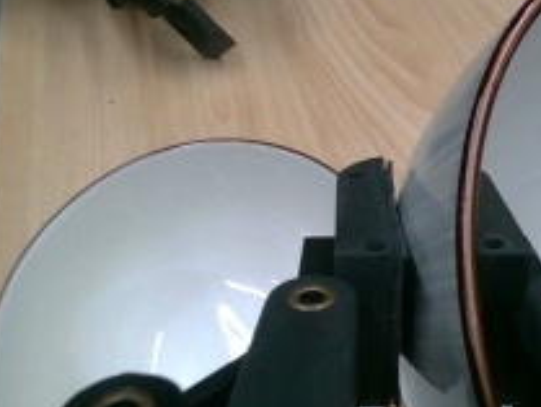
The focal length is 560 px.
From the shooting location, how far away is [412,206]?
8.8 centimetres

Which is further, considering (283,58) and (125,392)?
(283,58)

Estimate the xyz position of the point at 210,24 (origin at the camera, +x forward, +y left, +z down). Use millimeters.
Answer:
(340, 35, -107)

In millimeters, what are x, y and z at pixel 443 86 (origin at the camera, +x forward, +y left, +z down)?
(332, -107, -72)

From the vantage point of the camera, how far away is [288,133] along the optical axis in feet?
1.052

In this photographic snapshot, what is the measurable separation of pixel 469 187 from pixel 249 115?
10.49 inches

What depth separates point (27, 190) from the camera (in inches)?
12.39

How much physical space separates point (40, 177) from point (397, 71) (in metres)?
0.212

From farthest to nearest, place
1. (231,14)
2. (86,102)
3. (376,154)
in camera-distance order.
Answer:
(231,14), (86,102), (376,154)

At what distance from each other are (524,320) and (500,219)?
1.7cm

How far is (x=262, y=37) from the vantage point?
374mm

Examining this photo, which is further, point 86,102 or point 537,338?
point 86,102

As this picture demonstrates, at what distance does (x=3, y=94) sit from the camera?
0.360m

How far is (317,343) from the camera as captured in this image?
2.49 inches

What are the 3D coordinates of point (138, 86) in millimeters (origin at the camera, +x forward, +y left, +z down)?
(354, 78, -71)

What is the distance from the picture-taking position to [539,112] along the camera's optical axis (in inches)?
5.23

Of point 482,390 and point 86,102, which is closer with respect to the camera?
point 482,390

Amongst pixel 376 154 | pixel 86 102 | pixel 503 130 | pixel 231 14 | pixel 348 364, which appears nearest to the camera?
pixel 348 364

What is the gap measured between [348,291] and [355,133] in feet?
0.833

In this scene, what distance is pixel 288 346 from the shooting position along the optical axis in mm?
64

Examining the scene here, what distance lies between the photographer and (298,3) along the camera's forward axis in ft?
1.288

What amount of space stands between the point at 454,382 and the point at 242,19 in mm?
353
